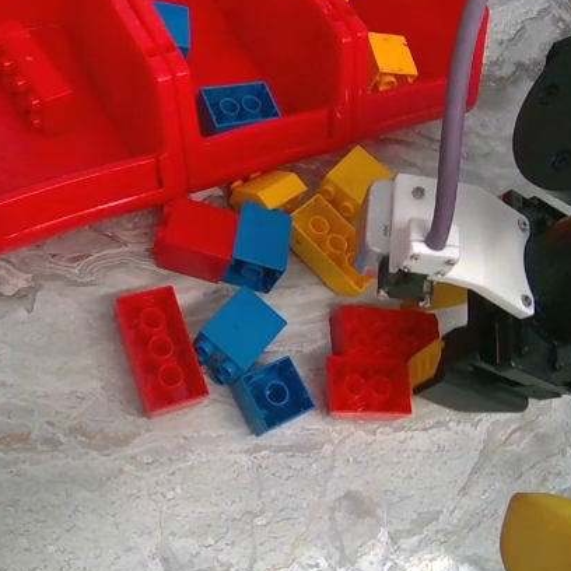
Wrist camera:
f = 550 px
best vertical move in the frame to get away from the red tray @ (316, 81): down
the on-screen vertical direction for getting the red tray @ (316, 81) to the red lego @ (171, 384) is down
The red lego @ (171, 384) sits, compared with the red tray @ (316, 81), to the left in the photo.
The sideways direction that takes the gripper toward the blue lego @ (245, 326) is right.
